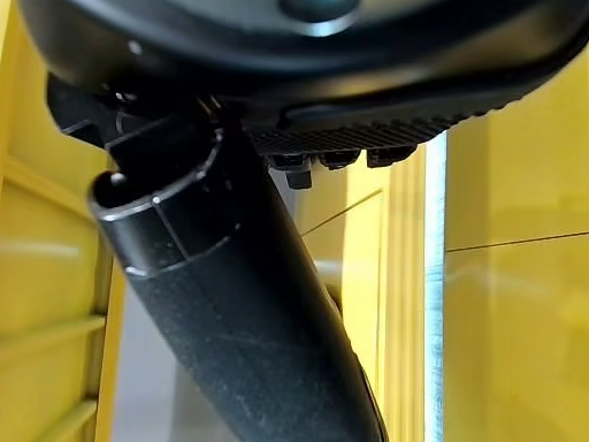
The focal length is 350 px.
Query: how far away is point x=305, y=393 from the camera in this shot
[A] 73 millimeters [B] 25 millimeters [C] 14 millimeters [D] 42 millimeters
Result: A
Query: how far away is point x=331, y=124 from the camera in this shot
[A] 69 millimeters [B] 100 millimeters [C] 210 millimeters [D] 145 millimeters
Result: A
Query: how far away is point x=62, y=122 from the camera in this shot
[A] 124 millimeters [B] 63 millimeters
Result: B
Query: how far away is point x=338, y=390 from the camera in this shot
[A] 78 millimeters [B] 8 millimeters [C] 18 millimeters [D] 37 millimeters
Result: A
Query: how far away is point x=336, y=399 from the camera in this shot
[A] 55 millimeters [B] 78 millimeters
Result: B
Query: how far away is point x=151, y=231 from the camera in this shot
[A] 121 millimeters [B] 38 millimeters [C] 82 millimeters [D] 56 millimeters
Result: D
